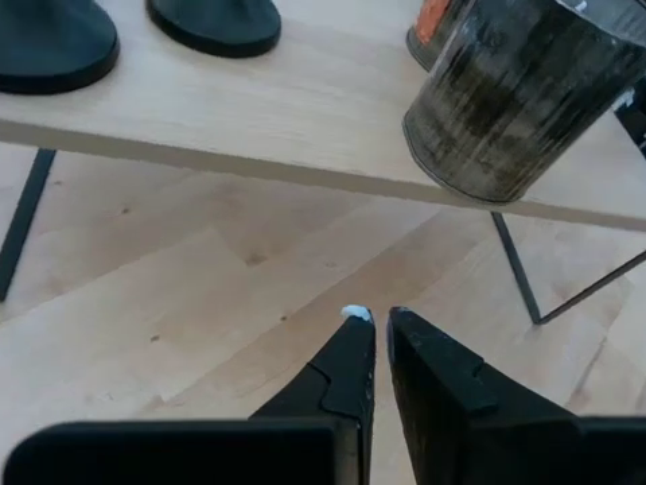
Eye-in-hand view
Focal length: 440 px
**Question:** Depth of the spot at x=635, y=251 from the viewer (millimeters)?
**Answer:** Its depth is about 483 mm.

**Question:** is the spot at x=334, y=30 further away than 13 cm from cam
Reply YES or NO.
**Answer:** YES

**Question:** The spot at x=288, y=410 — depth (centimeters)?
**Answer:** The spot at x=288, y=410 sits about 6 cm away.

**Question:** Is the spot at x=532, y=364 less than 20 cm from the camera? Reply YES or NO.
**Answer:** NO

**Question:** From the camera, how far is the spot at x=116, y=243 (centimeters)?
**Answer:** It's roughly 30 cm from the lens.

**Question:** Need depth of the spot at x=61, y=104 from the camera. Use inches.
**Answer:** About 7 in.

